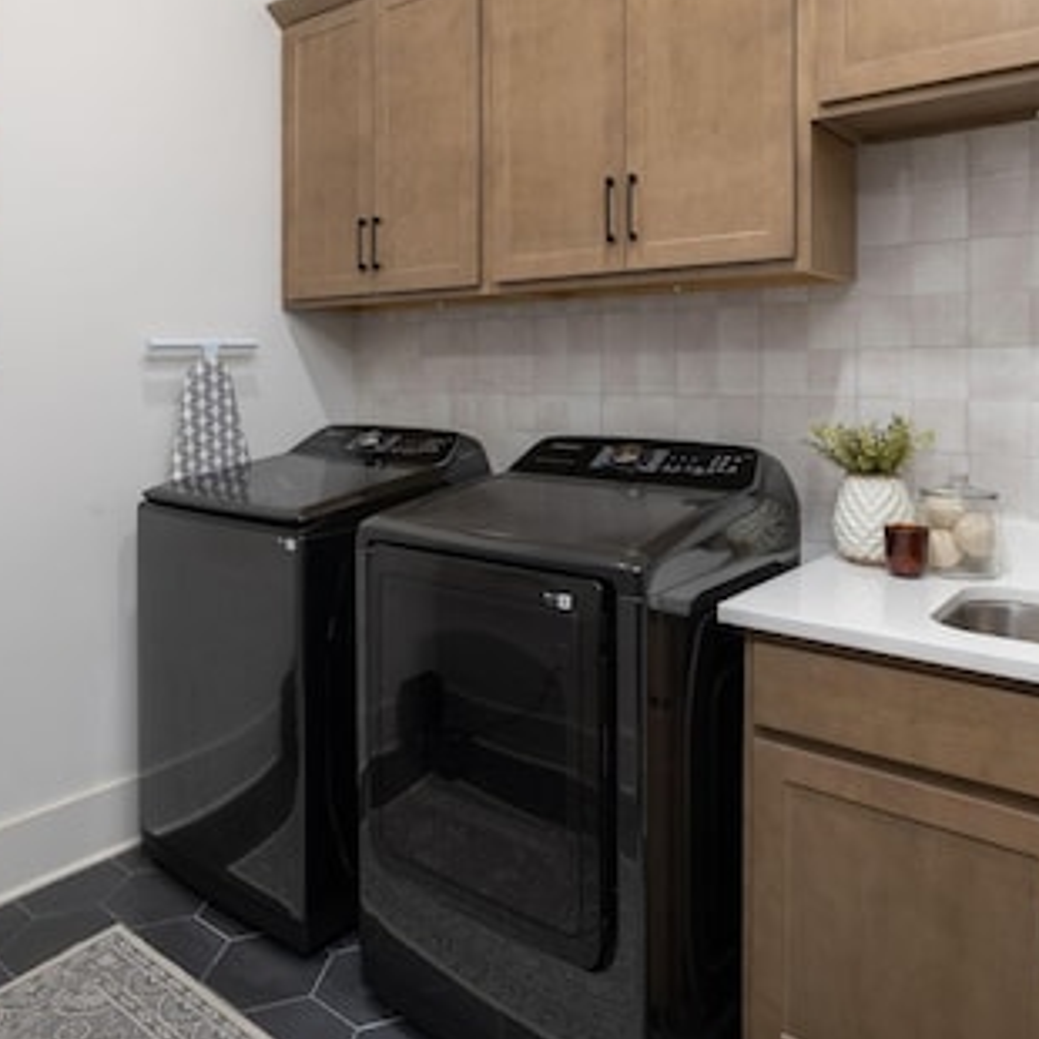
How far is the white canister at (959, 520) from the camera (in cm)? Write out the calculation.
Edge pixels: (959, 476), (959, 574)
Real size: about 19.0 cm
Apparent size = 574 - 476 = 98 px
Focal length: about 940 px
Depth = focal length * real size / apparent size = 940 * 19.0 / 98 = 182.2 cm
